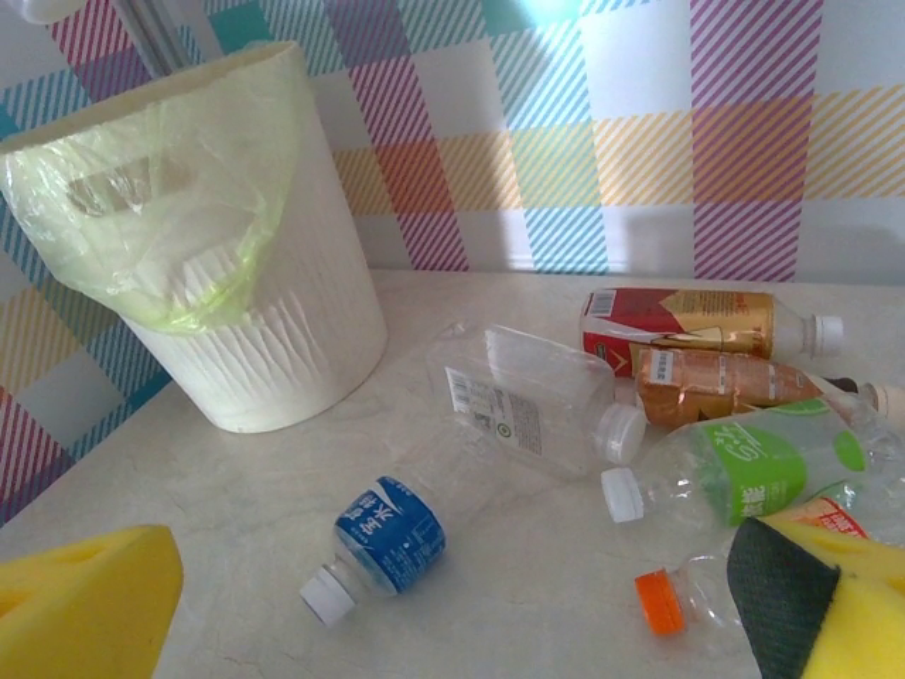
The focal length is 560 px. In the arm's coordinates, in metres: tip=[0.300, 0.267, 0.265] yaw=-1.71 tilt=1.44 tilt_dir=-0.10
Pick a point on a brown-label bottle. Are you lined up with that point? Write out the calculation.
Brown-label bottle: pixel (728, 384)
Spot straight below the gripper: below the image
Gap right in the image ≈ 0.139 m
Gap up in the image ≈ 0.232 m
Image right, in the arm's axes = (cos(yaw), sin(yaw)) = (cos(-1.71), sin(-1.71)) = (-0.139, -0.990)
Image up, in the arm's axes = (-sin(yaw), cos(yaw)) = (0.990, -0.139)
Move = gap right × image right + gap up × image up = 0.139 × (-0.139, -0.990) + 0.232 × (0.990, -0.139) = (0.210, -0.170) m
Goal = tip + move = (0.300, 0.267) + (0.210, -0.170) = (0.510, 0.097) m
Length of the move = √(0.210² + (-0.170)²) = 0.270 m
Lined up (within 0.02 m)? 0.270 ≥ 0.02, so no
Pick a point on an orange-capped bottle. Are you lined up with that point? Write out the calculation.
Orange-capped bottle: pixel (692, 594)
Spot straight below the gripper: below the image
Gap right in the image ≈ 0.072 m
Gap up in the image ≈ 0.108 m
Image right, in the arm's axes = (cos(yaw), sin(yaw)) = (cos(-1.71), sin(-1.71)) = (-0.139, -0.990)
Image up, in the arm's axes = (-sin(yaw), cos(yaw)) = (0.990, -0.139)
Move = gap right × image right + gap up × image up = 0.072 × (-0.139, -0.990) + 0.108 × (0.990, -0.139) = (0.097, -0.086) m
Goal = tip + move = (0.300, 0.267) + (0.097, -0.086) = (0.397, 0.181) m
Length of the move = √(0.097² + (-0.086)²) = 0.130 m
Lined up (within 0.02 m)? 0.130 ≥ 0.02, so no
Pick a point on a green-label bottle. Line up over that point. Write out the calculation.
Green-label bottle: pixel (748, 476)
Spot straight below the gripper: below the image
Gap right in the image ≈ 0.120 m
Gap up in the image ≈ 0.157 m
Image right, in the arm's axes = (cos(yaw), sin(yaw)) = (cos(-1.71), sin(-1.71)) = (-0.139, -0.990)
Image up, in the arm's axes = (-sin(yaw), cos(yaw)) = (0.990, -0.139)
Move = gap right × image right + gap up × image up = 0.120 × (-0.139, -0.990) + 0.157 × (0.990, -0.139) = (0.139, -0.141) m
Goal = tip + move = (0.300, 0.267) + (0.139, -0.141) = (0.439, 0.126) m
Length of the move = √(0.139² + (-0.141)²) = 0.198 m
Lined up before moving (within 0.02 m)? 0.198 ≥ 0.02, so no
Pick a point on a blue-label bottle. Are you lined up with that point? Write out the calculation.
Blue-label bottle: pixel (381, 543)
Spot straight below the gripper: below the image
Gap right in the image ≈ -0.096 m
Gap up in the image ≈ 0.153 m
Image right, in the arm's axes = (cos(yaw), sin(yaw)) = (cos(-1.71), sin(-1.71)) = (-0.139, -0.990)
Image up, in the arm's axes = (-sin(yaw), cos(yaw)) = (0.990, -0.139)
Move = gap right × image right + gap up × image up = -0.096 × (-0.139, -0.990) + 0.153 × (0.990, -0.139) = (0.165, 0.074) m
Goal = tip + move = (0.300, 0.267) + (0.165, 0.074) = (0.465, 0.341) m
Length of the move = √(0.165² + 0.074²) = 0.181 m
Lined up (within 0.02 m)? 0.181 ≥ 0.02, so no
